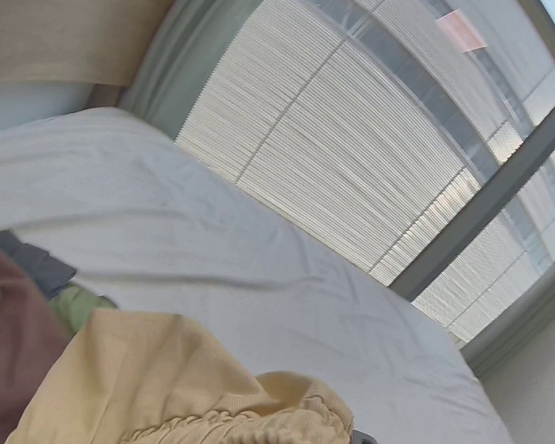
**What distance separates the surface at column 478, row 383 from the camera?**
0.92m

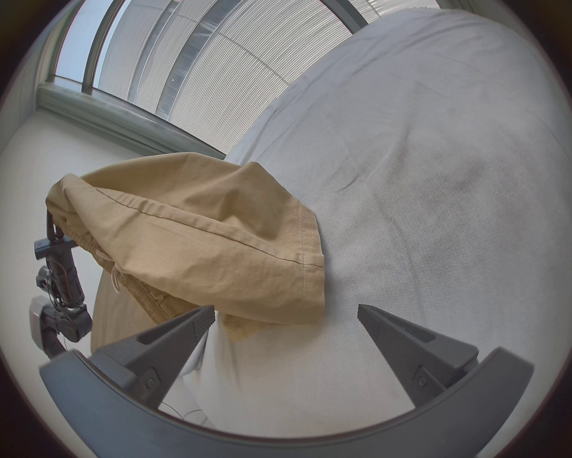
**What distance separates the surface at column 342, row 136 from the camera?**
0.21m

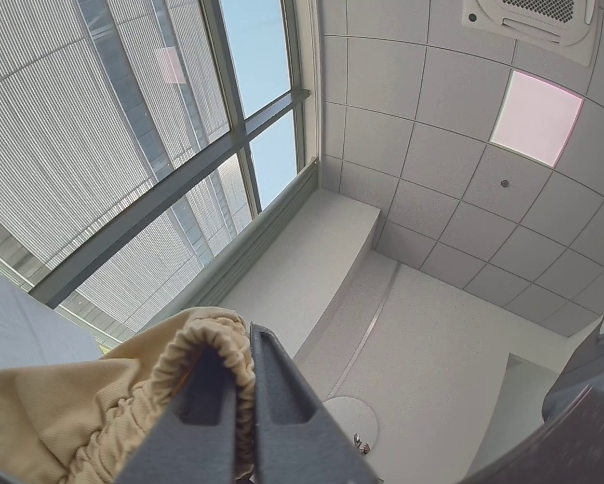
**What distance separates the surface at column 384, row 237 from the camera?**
3.07m

